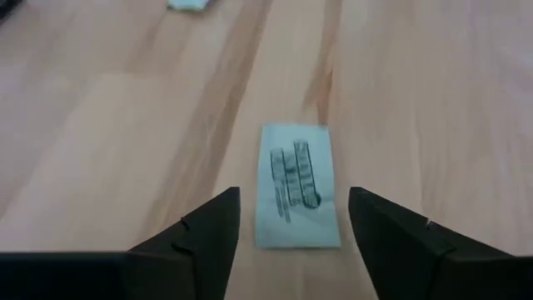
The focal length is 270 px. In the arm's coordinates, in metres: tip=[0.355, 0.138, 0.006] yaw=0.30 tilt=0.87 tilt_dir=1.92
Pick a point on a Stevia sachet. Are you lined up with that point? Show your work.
Stevia sachet: pixel (296, 185)
Spot straight below the gripper: (293, 207)
Offset right in the picture: about 0.002 m
Offset up in the picture: about 0.011 m
Picture right, in the arm's axes = (cos(yaw), sin(yaw)) = (cos(0.30), sin(0.30)) = (0.955, 0.296)
Picture up, in the arm's axes = (-sin(yaw), cos(yaw)) = (-0.296, 0.955)
Move = offset right * picture right + offset up * picture up = 0.002 * (0.955, 0.296) + 0.011 * (-0.296, 0.955) = (-0.001, 0.011) m
Target = tip + move = (0.355, 0.138) + (-0.001, 0.011) = (0.354, 0.149) m
Length of the move = sqrt((-0.001)^2 + 0.011^2) = 0.011 m
Lined up (within 0.02 m)? 0.011 < 0.02, so yes
